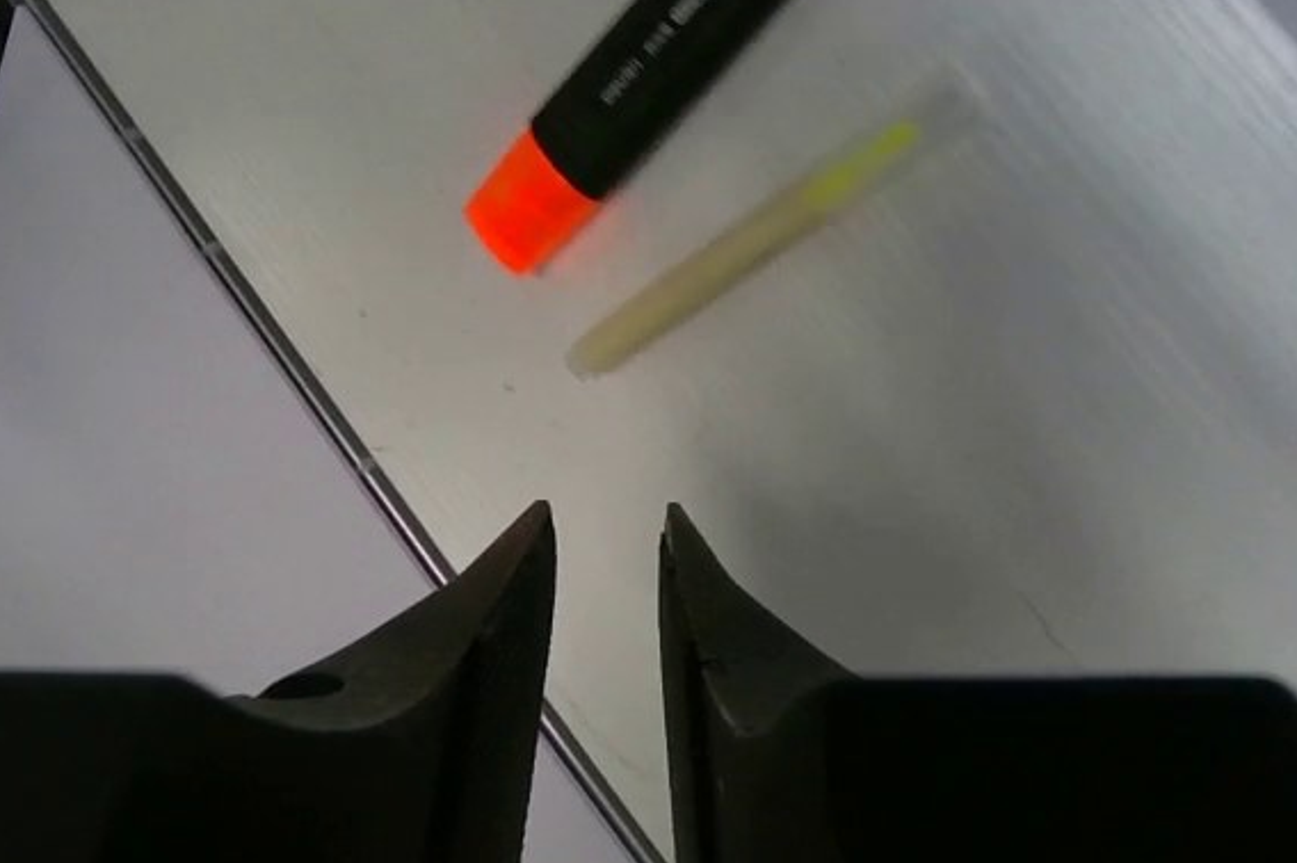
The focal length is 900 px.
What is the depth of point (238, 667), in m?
0.384
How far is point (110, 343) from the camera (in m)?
0.360
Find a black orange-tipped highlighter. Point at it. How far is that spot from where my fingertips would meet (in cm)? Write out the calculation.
Where the fingertips would meet: at (606, 522), depth ≈ 14.9 cm
Black orange-tipped highlighter: at (640, 71), depth ≈ 20.0 cm
Forward = object depth - fingertip depth = 20.0 - 14.9 = 5.1 cm
Right of the fingertips ≈ 0.5 cm
Down from the fingertips ≈ -9.5 cm
Distance = √(forward² + right² + down²) = √(5.1² + 0.5² + (-9.5)²) = 10.8 cm
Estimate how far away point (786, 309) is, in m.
0.214
